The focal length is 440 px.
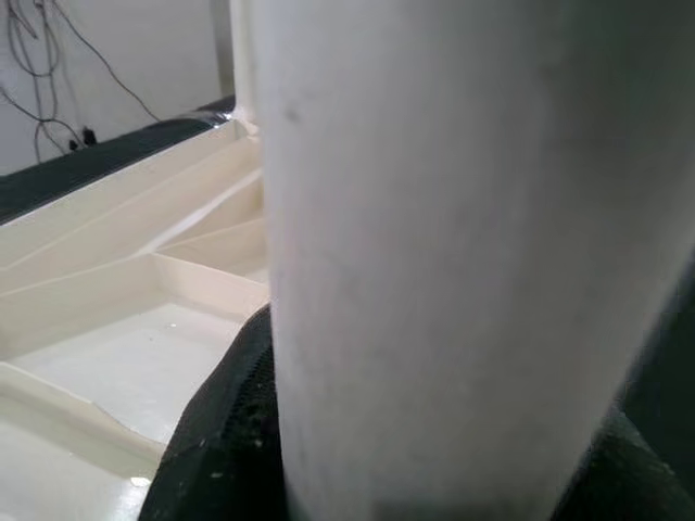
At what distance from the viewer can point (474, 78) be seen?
0.040 metres

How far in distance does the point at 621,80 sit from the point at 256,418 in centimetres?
5.9

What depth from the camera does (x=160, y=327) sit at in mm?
267

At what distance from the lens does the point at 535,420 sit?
0.058 m

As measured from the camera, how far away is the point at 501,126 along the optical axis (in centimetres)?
4.1

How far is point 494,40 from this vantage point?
0.125 ft

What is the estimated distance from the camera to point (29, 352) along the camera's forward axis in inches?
9.56

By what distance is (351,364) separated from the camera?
57mm

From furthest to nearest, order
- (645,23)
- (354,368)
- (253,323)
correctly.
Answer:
(253,323)
(354,368)
(645,23)

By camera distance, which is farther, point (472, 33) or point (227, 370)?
point (227, 370)

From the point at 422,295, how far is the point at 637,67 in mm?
29

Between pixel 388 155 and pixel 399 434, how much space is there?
0.038 metres

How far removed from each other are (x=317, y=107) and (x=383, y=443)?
0.149 ft

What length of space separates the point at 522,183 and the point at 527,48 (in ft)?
0.039

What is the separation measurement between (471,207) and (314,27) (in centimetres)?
2.5

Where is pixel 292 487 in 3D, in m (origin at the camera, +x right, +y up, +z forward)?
(-0.008, -0.034, 0.064)

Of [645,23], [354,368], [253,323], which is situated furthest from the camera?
[253,323]

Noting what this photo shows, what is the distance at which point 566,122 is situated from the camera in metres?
0.040

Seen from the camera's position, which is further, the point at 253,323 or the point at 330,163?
the point at 253,323

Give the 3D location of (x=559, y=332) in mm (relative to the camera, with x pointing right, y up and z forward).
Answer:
(25, -9, 52)

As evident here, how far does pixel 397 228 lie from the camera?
48mm

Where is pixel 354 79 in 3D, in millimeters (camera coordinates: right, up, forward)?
(1, 18, 45)

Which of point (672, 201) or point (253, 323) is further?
point (253, 323)
